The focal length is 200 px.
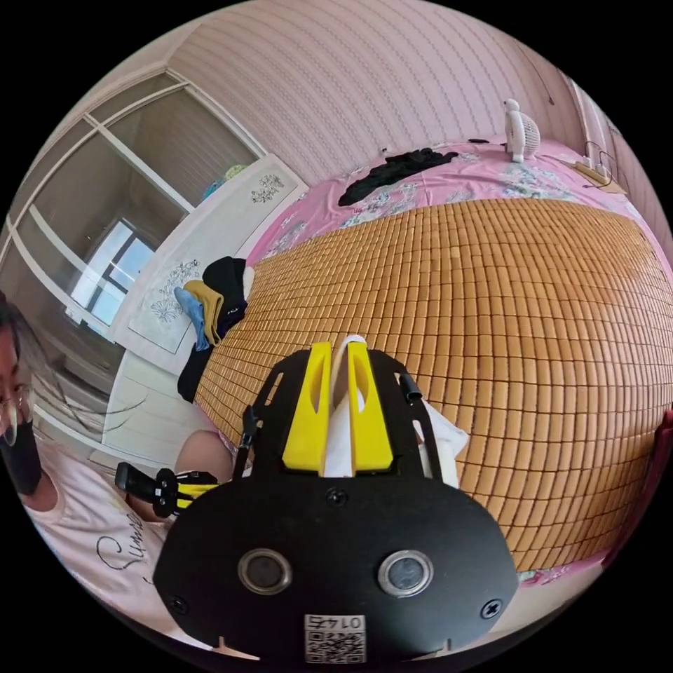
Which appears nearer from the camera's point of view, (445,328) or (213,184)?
(445,328)

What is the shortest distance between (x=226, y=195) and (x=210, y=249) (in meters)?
0.474

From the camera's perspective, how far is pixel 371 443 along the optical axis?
63 millimetres

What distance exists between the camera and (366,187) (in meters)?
0.820

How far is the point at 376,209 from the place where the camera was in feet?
2.277

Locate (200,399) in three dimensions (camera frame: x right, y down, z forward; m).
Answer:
(-0.615, 0.254, 0.727)

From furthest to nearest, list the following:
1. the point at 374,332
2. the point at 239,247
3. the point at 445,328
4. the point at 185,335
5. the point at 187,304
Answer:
1. the point at 239,247
2. the point at 185,335
3. the point at 187,304
4. the point at 374,332
5. the point at 445,328

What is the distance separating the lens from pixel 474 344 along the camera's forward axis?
29.0 centimetres

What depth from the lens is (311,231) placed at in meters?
0.911

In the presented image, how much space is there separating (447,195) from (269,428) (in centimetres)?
82.6

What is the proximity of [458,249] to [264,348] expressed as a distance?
0.622 metres

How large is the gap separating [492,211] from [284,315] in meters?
0.735

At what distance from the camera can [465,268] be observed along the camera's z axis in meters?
0.362

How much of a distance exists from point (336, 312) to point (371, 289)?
0.356ft

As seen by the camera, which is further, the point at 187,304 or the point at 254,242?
the point at 254,242

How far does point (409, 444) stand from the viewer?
0.062m

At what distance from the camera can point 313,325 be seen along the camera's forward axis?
53.6 cm

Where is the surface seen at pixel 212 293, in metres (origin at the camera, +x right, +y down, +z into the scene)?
(-0.543, -0.214, 0.734)

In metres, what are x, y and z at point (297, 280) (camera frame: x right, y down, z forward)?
(-0.152, -0.231, 0.701)

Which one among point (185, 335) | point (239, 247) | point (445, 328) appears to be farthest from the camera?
point (239, 247)

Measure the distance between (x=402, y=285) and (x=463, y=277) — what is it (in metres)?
0.142

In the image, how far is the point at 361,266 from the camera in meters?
0.553

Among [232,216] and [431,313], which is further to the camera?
[232,216]
